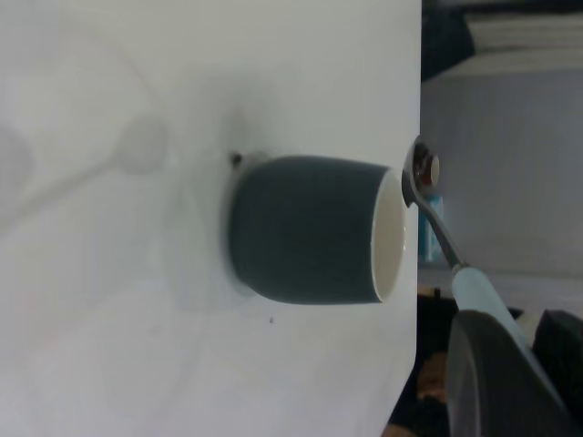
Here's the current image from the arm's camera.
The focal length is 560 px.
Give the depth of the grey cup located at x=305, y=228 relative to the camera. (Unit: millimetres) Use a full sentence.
The range from the camera to the grey cup located at x=305, y=228 is 314 mm.
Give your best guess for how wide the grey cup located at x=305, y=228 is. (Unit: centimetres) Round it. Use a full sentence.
A grasp on the grey cup located at x=305, y=228 requires a jaw opening of about 12 cm.
